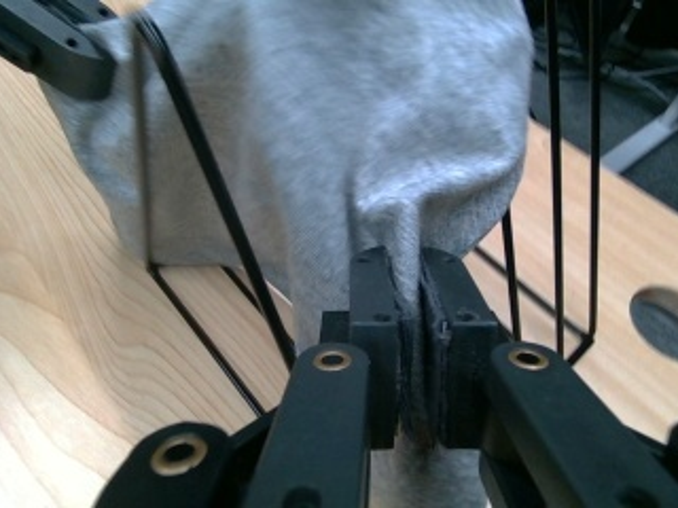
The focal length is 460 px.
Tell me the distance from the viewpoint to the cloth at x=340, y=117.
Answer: Estimated at 13.8 centimetres.
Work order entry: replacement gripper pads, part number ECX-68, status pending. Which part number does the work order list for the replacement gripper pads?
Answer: The work order lists part number ECX-68.
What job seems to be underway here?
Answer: Handling a piece of fabric near a wire rack
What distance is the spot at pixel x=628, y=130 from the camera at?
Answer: About 135.8 centimetres.
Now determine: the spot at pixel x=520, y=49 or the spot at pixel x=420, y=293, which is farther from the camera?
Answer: The spot at pixel x=520, y=49 is the more distant one.
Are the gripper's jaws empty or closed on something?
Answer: Closed on something
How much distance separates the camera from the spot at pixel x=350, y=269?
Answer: Around 9.4 centimetres.
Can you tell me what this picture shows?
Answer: A black robotic gripper is pinching a piece of grey fabric next to a black wire frame on a light wooden table.
